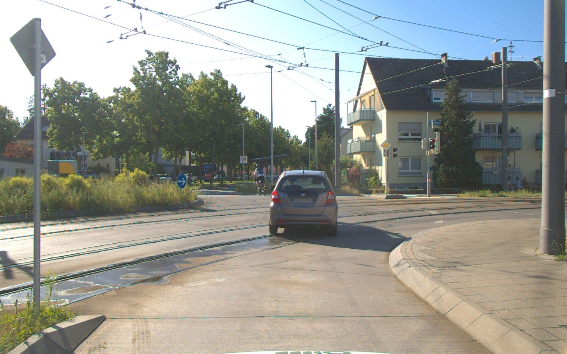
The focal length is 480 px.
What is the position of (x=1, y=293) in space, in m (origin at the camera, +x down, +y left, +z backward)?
(1.43, 3.60, -5.98)

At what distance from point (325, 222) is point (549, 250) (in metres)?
4.74

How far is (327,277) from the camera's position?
707 centimetres

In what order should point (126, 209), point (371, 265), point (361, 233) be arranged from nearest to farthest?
point (371, 265), point (361, 233), point (126, 209)

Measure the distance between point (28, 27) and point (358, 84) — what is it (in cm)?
4468

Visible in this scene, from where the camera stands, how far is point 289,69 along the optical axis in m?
20.7

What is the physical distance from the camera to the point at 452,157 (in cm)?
3590

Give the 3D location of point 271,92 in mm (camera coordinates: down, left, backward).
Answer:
(-5597, 1183, -34195)

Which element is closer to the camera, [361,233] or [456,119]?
[361,233]

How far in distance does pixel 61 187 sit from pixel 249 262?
11.1 meters

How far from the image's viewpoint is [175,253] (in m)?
8.91

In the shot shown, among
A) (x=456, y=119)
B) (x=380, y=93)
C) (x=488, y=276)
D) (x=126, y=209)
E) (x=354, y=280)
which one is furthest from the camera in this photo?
(x=380, y=93)

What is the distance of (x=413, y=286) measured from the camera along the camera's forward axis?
6.53 metres

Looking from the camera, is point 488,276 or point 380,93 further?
point 380,93

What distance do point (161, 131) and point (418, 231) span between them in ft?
131

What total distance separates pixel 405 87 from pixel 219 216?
3022 cm

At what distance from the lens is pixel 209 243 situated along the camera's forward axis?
10.1 m

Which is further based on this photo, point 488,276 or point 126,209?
point 126,209

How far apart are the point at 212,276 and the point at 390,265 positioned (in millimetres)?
2971

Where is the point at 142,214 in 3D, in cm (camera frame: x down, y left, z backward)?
(134, 502, -1646)

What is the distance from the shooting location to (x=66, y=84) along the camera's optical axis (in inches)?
1947

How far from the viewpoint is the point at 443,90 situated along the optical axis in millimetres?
40781

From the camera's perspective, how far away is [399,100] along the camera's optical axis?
40583 millimetres
